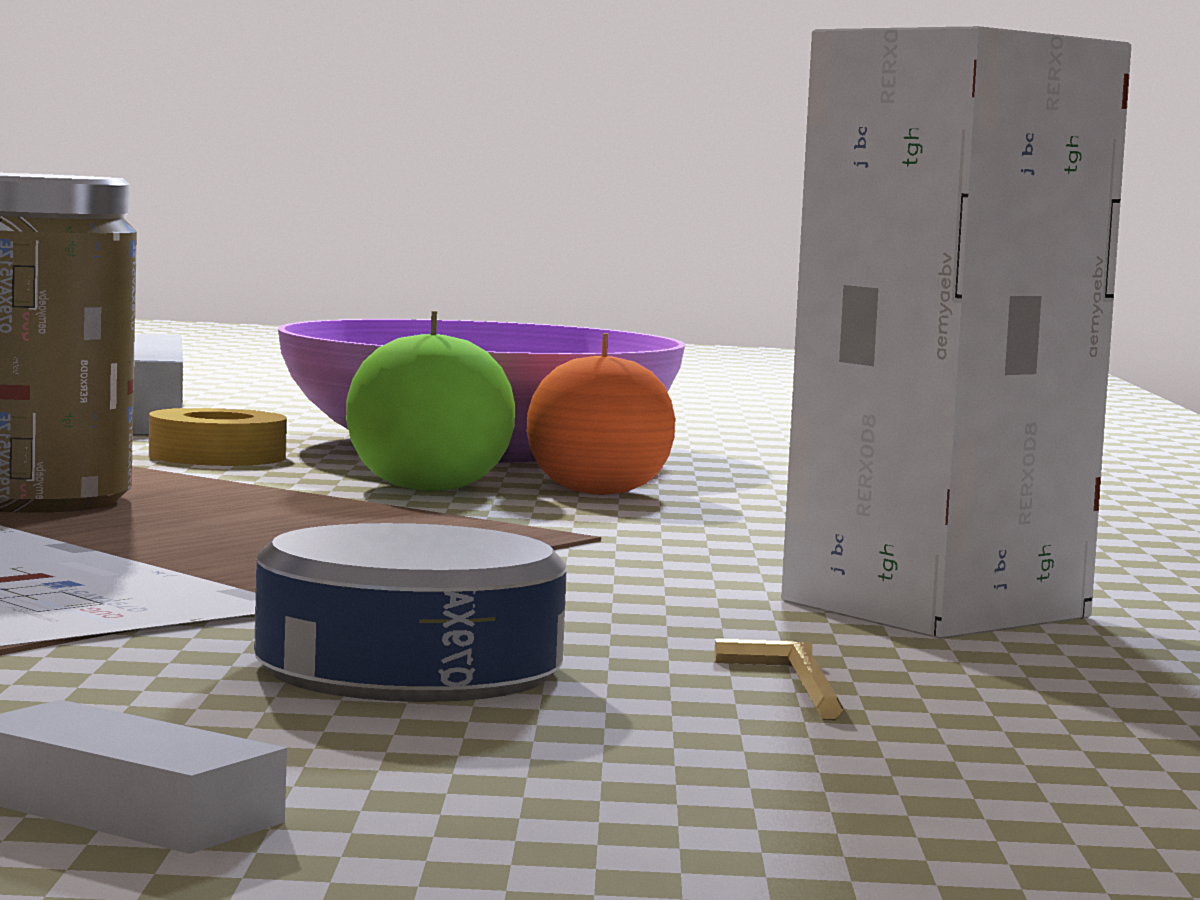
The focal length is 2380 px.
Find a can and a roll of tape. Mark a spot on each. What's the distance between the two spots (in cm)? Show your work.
Can: at (409, 611), depth ≈ 61.4 cm
Roll of tape: at (217, 436), depth ≈ 105.7 cm
Gap across the image ≈ 13.0 cm
Depth gap = 105.7 - 61.4 = 44.3 cm
Total distance = √(gap across the image² + depth gap²) = √(13.0² + 44.3²) = 46.2 cm
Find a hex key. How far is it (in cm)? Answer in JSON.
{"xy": [784, 657], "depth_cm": 68.5}
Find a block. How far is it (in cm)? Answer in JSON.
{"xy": [139, 776], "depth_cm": 48.5}
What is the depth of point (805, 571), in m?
0.78
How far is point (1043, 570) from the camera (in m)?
0.76
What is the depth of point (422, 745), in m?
0.58
